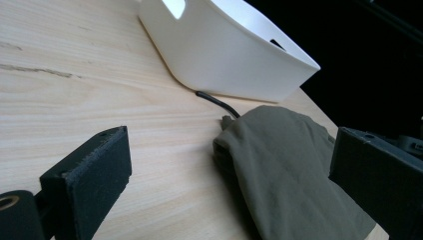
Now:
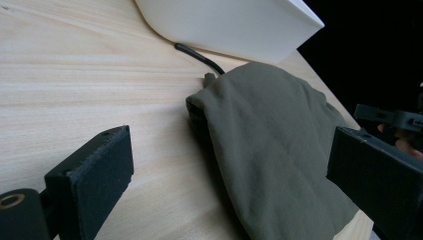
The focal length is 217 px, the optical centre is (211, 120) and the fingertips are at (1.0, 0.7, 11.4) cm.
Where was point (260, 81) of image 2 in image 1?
[270, 122]
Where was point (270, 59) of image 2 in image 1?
[276, 97]
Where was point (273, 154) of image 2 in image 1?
[286, 183]
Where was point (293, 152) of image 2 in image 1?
[302, 181]
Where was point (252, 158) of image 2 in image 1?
[269, 187]
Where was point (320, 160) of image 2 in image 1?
[326, 188]
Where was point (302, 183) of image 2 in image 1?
[312, 208]
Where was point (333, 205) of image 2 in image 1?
[342, 228]
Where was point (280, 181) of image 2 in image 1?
[294, 206]
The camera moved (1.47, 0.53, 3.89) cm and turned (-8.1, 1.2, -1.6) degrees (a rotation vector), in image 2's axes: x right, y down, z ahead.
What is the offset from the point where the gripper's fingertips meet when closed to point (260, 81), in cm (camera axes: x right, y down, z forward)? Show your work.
Match in image 1: (270, 122)
Lens distortion: small
With the camera's turn undone = (270, 122) rotated by (8.1, -1.2, 1.6) degrees = (266, 93)
Parallax in y = 93 - 81 = 12 px
Pixels from centre = 93 - 120 = -27 px
Depth = (focal length * move down - pixels from centre * move ahead) / parallax = (217 * 0.53 - (-27) * 3.89) / 12 = (115.01 - (-105.03)) / 12 = 220.04 / 12 = 18.3 cm
Right of the camera = (x - centre x) * depth / focal length = (260 - 211) * 18.3 / 217 = 4.1 cm
Down from the camera = (y - centre y) * depth / focal length = (81 - 120) * 18.3 / 217 = -3.3 cm
Offset = (right, down, depth) - fingertips = (4.1, -3.3, 18.3) - (1.0, 0.7, 11.4) = (3.1, -4.0, 6.9) cm
Between the fingers? no
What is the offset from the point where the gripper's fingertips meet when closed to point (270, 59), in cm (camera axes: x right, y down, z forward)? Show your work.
Match in image 1: (276, 97)
Lens distortion: small
With the camera's turn undone = (276, 97) rotated by (8.1, -1.2, 1.6) degrees = (274, 67)
Parallax in y = 67 - 59 = 8 px, too small to triangulate
Estimated depth ~ 34.1 cm
Right of the camera = (x - centre x) * depth / focal length = (270 - 211) * 34.1 / 217 = 9.3 cm
Down from the camera = (y - centre y) * depth / focal length = (59 - 120) * 34.1 / 217 = -9.6 cm
Offset = (right, down, depth) - fingertips = (9.3, -9.6, 34.1) - (1.0, 0.7, 11.4) = (8.3, -10.3, 22.7) cm
Between the fingers? no
